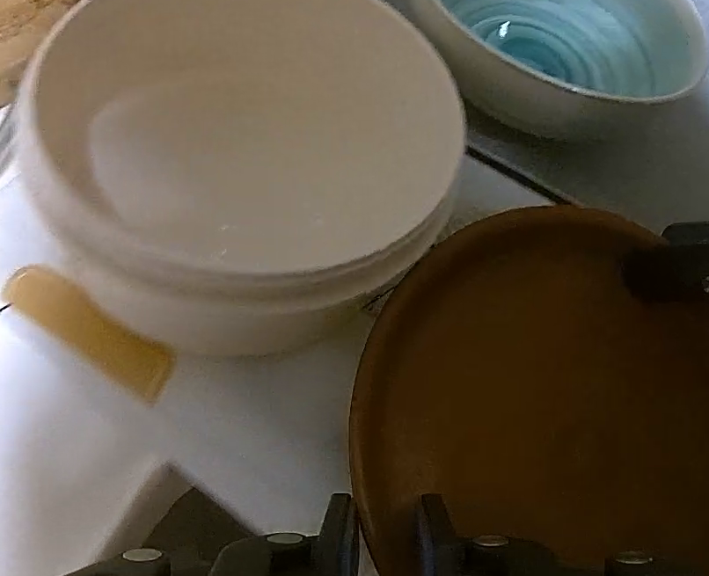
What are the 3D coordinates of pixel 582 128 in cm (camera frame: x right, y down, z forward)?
(8.3, -6.0, 22.7)

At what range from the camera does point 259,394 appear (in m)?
0.187

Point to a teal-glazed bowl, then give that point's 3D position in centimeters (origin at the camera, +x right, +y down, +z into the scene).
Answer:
[559,18], at (9.2, -12.6, 27.7)

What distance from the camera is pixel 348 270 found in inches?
6.02

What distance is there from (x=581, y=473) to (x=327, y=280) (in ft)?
0.293

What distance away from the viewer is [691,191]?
0.256 metres

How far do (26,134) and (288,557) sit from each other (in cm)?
12.0

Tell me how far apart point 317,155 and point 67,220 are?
0.281 feet

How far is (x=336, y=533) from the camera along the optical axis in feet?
0.373

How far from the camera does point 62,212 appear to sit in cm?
14.7

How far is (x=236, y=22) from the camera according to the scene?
21.0 cm

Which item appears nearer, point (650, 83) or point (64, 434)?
point (64, 434)

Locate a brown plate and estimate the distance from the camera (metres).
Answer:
(566,413), 0.177 metres

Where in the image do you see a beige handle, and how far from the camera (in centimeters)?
[84,327], 18.4 centimeters

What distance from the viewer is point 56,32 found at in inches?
6.40

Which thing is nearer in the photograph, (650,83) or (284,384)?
(284,384)

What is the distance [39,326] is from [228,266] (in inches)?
3.35

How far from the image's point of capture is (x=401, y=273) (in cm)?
16.4

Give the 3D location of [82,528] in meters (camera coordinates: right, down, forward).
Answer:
(-0.081, 0.069, 0.173)
